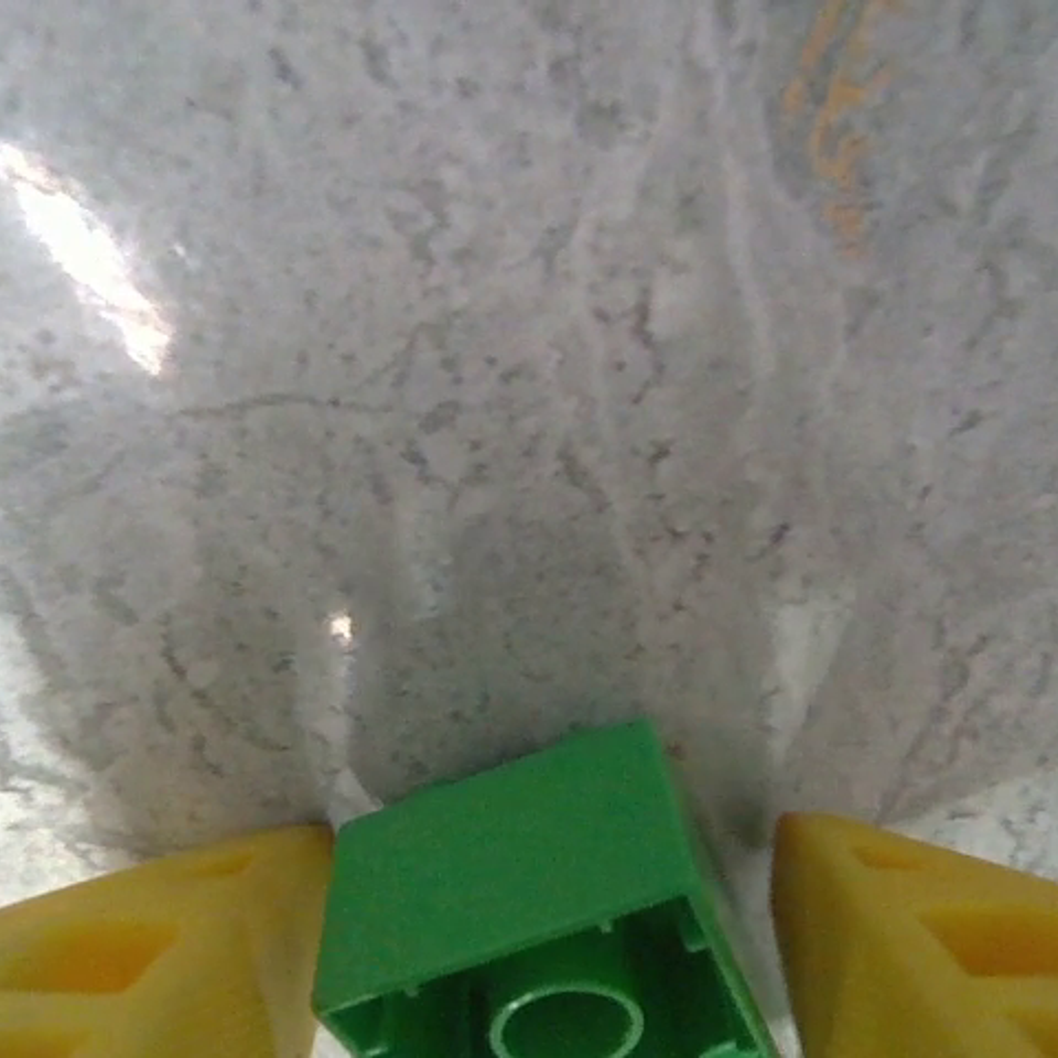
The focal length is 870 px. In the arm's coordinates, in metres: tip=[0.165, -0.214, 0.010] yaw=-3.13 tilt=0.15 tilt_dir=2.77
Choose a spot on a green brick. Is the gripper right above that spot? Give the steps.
Green brick: pixel (521, 904)
Spot straight below the gripper: (543, 855)
Gap right in the image ~ -0.004 m
Gap up in the image ~ 0.015 m, ignoring height (the point only appears below the landing spot because of the viewpoint)
Image right, in the arm's axes = (cos(yaw), sin(yaw)) = (cos(-3.13), sin(-3.13)) = (-1.000, -0.012)
Image up, in the arm's axes = (-sin(yaw), cos(yaw)) = (0.012, -1.000)
Move = gap right * image right + gap up * image up = -0.004 * (-1.000, -0.012) + 0.015 * (0.012, -1.000) = (0.004, -0.015) m
Target = tip + move = (0.165, -0.214) + (0.004, -0.015) = (0.169, -0.229) m
Length of the move = sqrt(0.004**2 + (-0.015)**2) = 0.016 m
Lined up (within 0.02 m)? 0.016 < 0.02, so yes
